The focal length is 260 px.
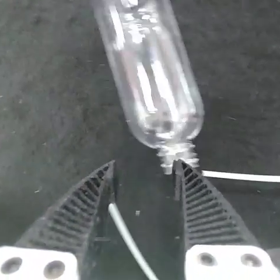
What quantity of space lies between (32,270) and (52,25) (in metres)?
0.158

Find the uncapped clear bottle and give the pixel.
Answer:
(152,76)

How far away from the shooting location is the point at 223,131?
0.159 metres

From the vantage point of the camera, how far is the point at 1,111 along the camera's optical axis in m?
0.178

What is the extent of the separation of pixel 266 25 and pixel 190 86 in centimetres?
5.9

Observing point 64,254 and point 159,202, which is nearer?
point 64,254

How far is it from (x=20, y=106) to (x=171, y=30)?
110 mm

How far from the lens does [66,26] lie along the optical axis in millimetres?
178

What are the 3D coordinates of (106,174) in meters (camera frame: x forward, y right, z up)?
(0.117, -0.015, -0.015)

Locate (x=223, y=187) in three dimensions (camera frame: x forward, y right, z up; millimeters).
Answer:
(156, 49, -28)

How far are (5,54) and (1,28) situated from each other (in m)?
0.019

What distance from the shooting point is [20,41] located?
18.1 cm

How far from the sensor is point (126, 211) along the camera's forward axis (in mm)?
162

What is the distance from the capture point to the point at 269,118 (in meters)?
0.156

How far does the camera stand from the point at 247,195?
0.154m

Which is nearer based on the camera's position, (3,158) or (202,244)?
(202,244)

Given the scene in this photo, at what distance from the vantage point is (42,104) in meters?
0.175
